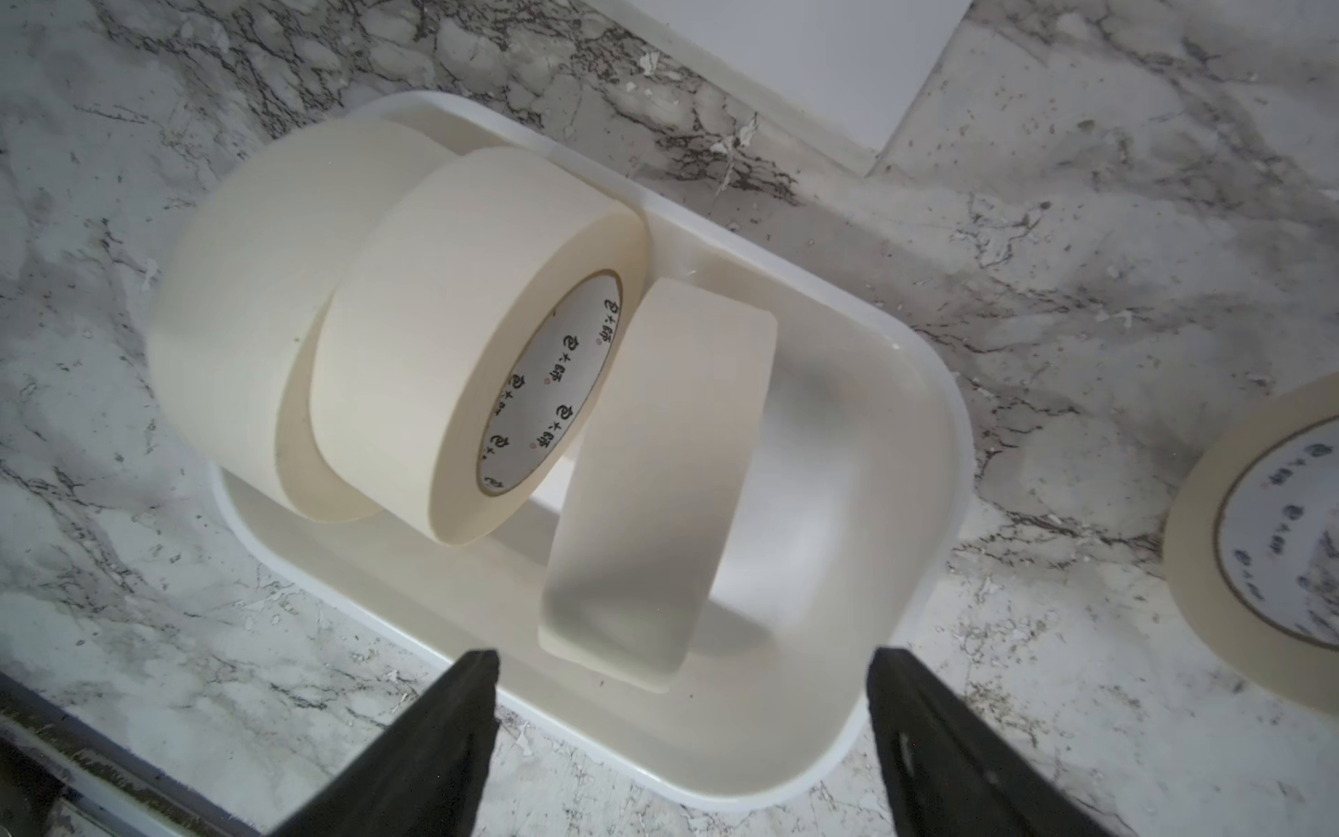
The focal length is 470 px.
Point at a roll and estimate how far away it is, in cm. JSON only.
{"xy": [490, 291], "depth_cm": 10.5}
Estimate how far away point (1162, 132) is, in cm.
20.3
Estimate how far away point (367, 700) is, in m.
0.228
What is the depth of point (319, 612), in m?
0.228
